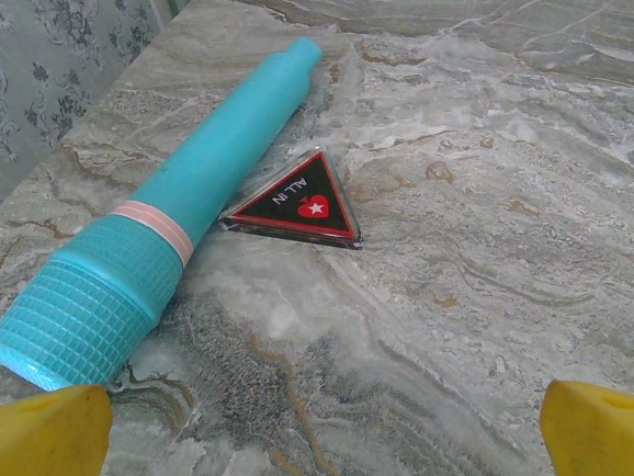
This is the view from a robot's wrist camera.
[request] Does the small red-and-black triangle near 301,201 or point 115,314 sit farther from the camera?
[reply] The small red-and-black triangle near 301,201.
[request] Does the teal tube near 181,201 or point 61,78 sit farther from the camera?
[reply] Point 61,78.
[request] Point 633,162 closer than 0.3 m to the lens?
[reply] Yep.
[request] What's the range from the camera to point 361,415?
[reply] 14.6 cm.
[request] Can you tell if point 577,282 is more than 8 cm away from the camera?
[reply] Yep.
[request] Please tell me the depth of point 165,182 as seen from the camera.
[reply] 18.0 cm.
